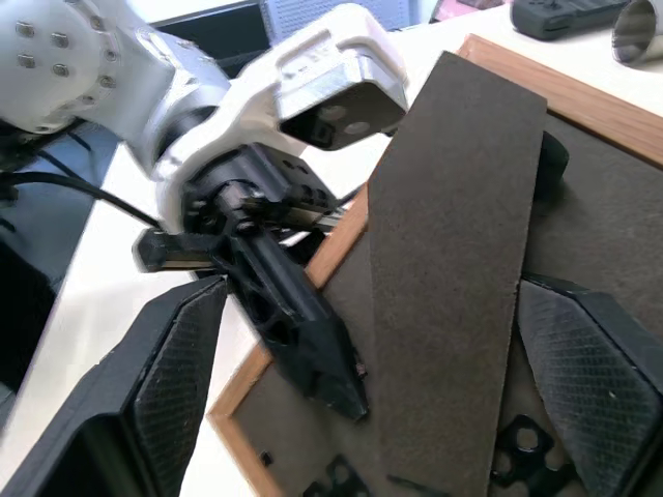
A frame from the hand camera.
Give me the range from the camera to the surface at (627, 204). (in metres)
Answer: Approx. 0.106 metres
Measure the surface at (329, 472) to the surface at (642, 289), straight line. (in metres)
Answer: Approx. 0.100 metres
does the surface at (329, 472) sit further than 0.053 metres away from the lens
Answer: Yes
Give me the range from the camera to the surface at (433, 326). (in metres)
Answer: Approx. 0.104 metres
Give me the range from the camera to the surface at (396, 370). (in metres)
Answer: Approx. 0.108 metres
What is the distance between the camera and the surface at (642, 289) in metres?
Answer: Approx. 0.100 metres
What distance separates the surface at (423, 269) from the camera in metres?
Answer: Approx. 0.106 metres
